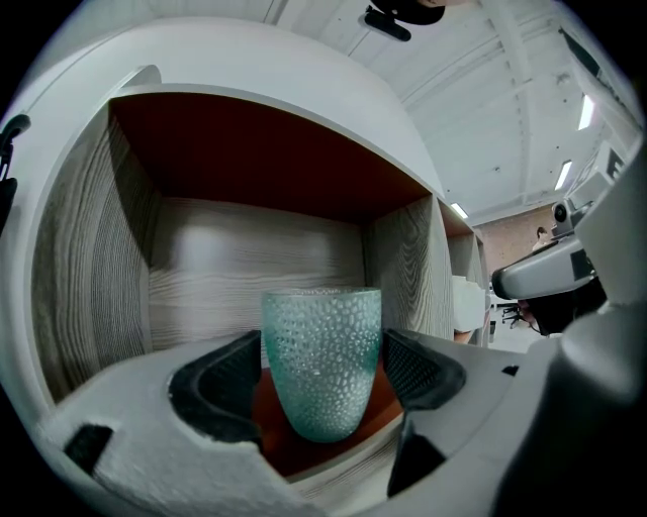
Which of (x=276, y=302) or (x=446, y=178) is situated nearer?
(x=276, y=302)

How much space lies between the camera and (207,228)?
14.7cm

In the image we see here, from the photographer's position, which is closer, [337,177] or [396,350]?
[396,350]

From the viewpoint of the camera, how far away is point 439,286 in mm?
149

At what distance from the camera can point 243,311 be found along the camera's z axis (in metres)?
0.154

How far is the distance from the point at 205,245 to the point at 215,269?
0.029 m

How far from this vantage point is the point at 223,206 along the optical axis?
159 millimetres

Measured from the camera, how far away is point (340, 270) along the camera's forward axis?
0.231 metres

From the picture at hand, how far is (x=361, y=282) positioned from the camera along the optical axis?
0.250m

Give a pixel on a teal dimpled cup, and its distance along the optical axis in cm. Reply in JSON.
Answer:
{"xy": [325, 363], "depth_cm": 5.5}

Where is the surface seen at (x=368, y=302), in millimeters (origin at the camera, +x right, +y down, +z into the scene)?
(20, 20, 67)

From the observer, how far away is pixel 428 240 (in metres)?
0.161

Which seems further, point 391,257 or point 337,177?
point 391,257

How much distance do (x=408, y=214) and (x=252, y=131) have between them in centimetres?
19.3

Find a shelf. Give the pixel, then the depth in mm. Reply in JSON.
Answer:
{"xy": [253, 262], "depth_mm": 169}

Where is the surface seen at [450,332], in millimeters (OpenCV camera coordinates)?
(144, 86, 135)

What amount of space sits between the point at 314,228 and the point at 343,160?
117mm

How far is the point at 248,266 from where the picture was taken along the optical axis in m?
0.165

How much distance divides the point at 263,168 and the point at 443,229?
0.657 feet
